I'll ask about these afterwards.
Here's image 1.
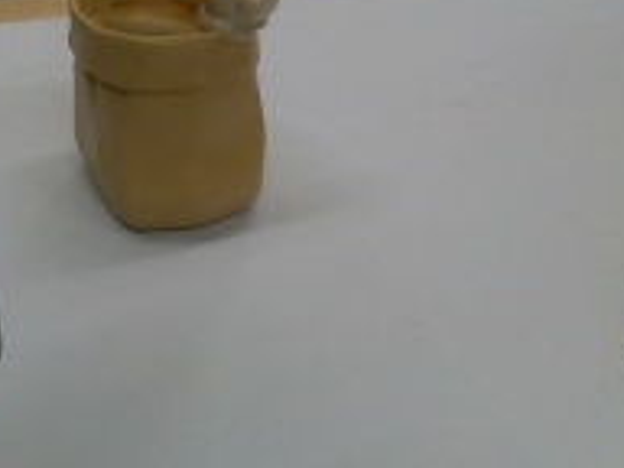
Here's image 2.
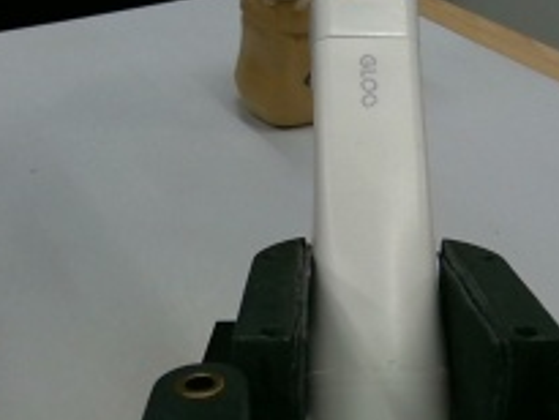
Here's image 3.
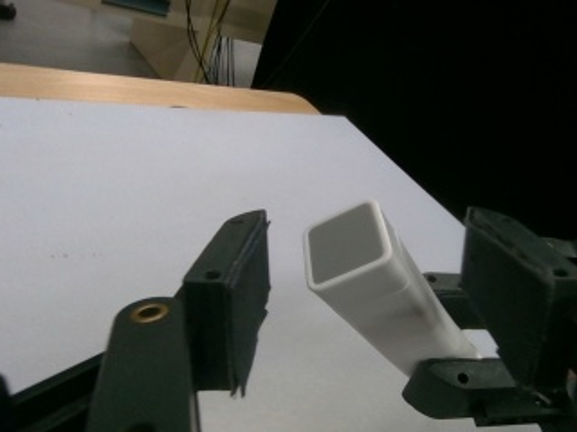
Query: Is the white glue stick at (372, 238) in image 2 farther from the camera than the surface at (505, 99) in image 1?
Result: nope
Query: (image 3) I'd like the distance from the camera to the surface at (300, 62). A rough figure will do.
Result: 56 inches
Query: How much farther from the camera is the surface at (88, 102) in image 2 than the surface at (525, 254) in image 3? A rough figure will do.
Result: 13 inches
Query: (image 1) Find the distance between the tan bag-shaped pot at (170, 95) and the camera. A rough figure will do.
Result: 9 inches
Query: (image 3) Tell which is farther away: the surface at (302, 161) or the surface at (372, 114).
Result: the surface at (372, 114)
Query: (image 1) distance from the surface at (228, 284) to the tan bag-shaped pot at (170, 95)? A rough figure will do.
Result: 3 inches
